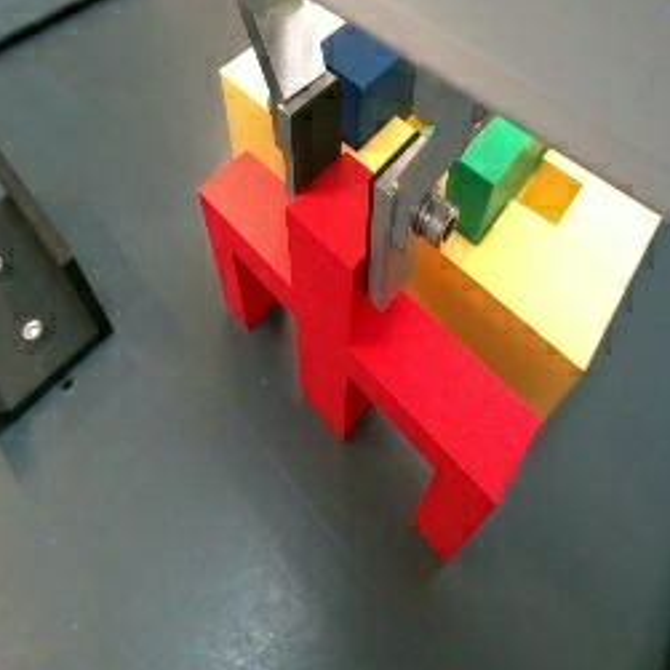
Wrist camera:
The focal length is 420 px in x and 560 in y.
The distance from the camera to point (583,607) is 0.181 m.
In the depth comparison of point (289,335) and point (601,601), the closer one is point (601,601).
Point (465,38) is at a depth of 0.069 m.
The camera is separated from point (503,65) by 0.066 m.
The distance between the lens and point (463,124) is 0.102 m.
